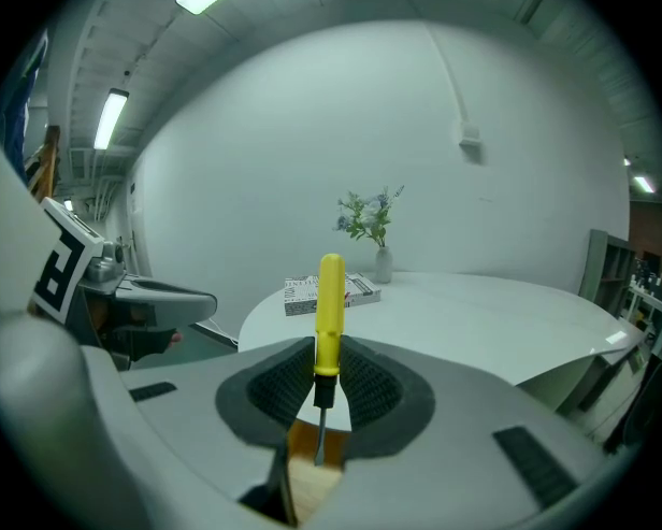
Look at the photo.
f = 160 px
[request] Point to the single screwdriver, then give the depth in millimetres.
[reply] (x=329, y=308), 112 mm
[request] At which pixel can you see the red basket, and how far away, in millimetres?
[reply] I can't answer that: there isn't a red basket in the photo.
